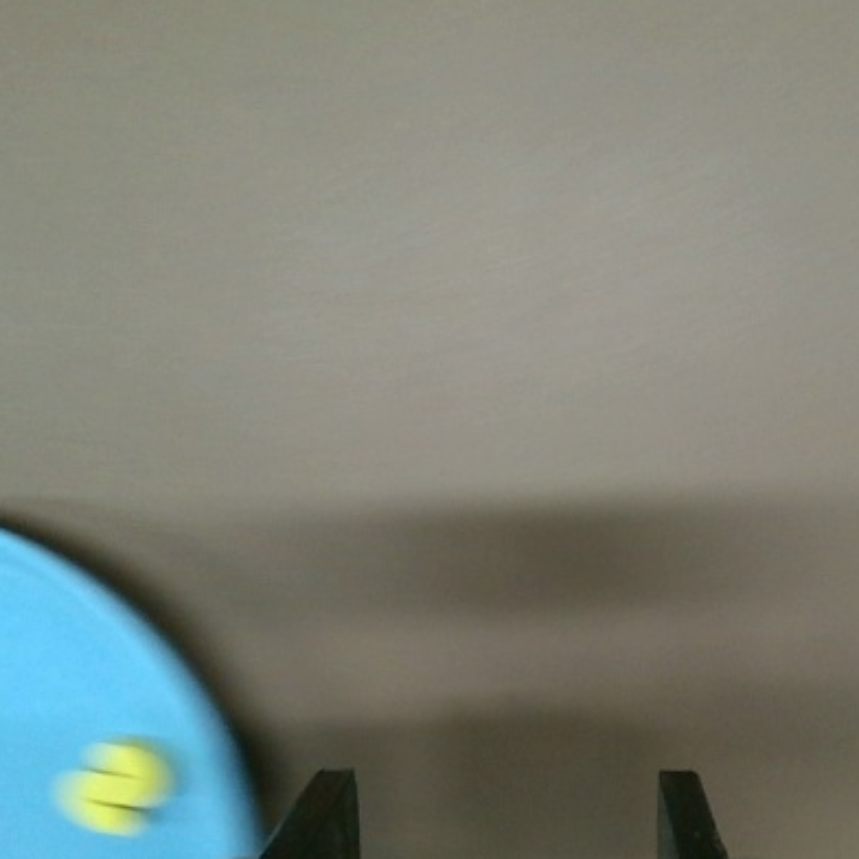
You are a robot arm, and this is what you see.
Along the gripper's axis, how far is the blue plate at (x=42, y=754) ahead of the jaws?
=> About 6.4 cm.
How far do I need to slide sideways to line up with the blue plate?
=> 13.1 cm to the left.
